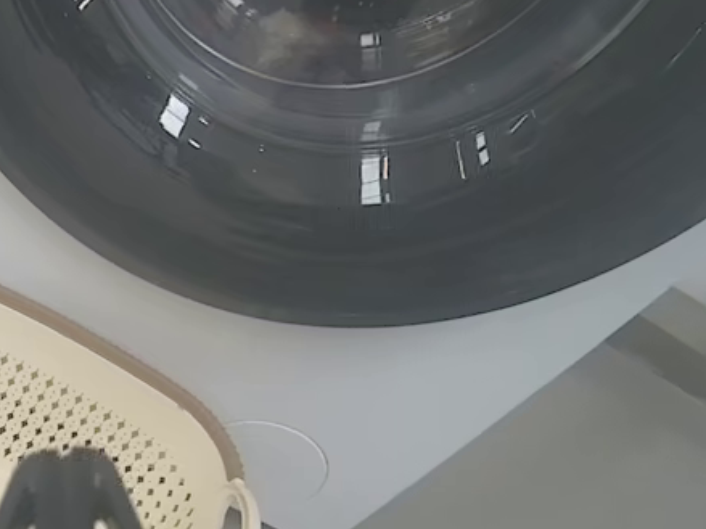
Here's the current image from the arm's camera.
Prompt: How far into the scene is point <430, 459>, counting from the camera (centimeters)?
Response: I'd estimate 59.9 centimeters.

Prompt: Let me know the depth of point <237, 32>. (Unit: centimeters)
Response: Looks like 43.6 centimeters.

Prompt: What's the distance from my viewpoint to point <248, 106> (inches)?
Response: I'd say 17.5 inches.

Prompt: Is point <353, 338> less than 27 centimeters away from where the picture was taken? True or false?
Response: false

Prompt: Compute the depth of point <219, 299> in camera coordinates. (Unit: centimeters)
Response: That's 45.5 centimeters.

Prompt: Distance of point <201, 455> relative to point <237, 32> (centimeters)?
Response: The distance is about 26.4 centimeters.

